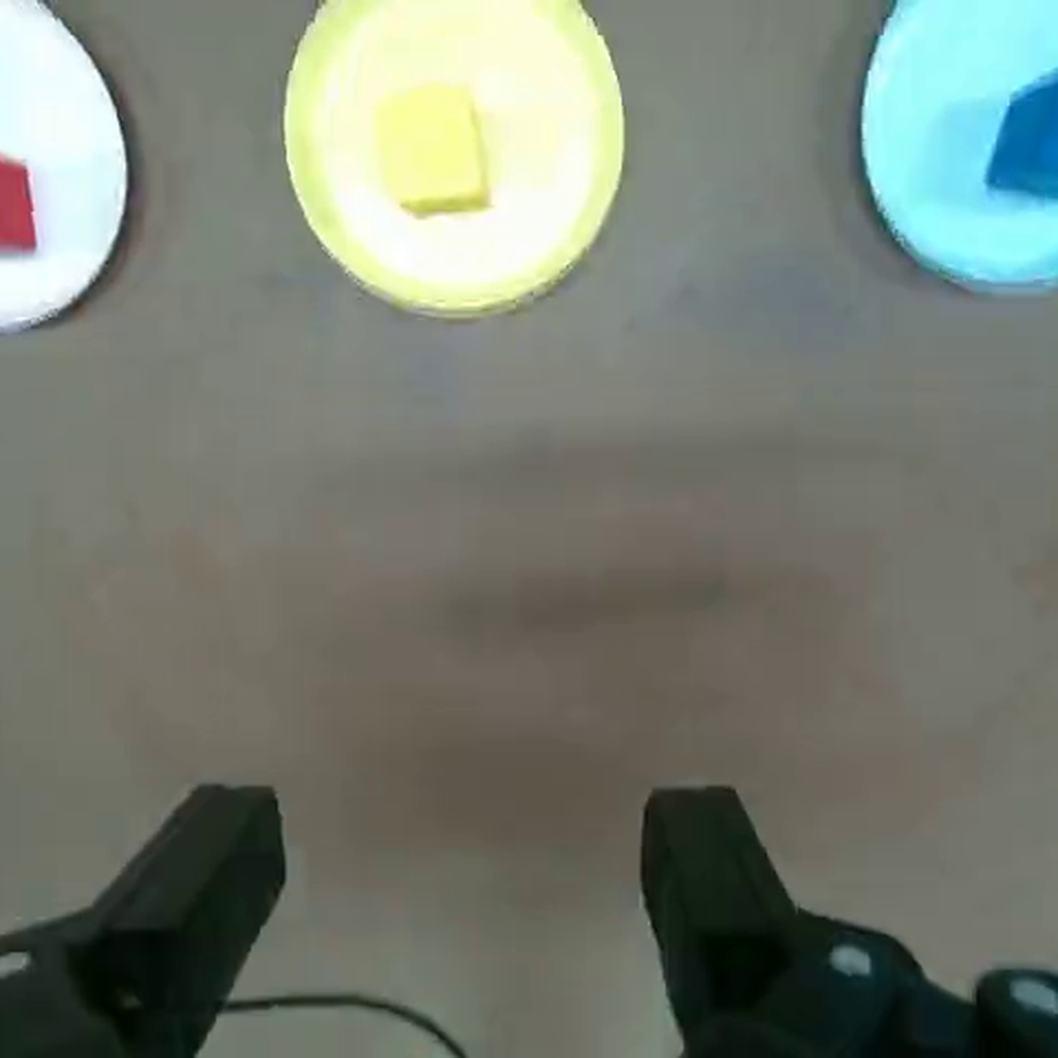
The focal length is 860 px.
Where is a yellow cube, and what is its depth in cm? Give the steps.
Location: (430, 137)
Opposite edges: (379, 157), (479, 143)
Size in pixels = sqrt((479 - 379)^2 + (157 - 143)^2) = 101 px
Real size: about 5.2 cm
Depth = focal length * real size / size in pixels = 860 * 5.2 / 101 = 44.3 cm
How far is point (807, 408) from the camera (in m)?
0.515
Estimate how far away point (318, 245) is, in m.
0.493
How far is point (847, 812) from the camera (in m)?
0.582
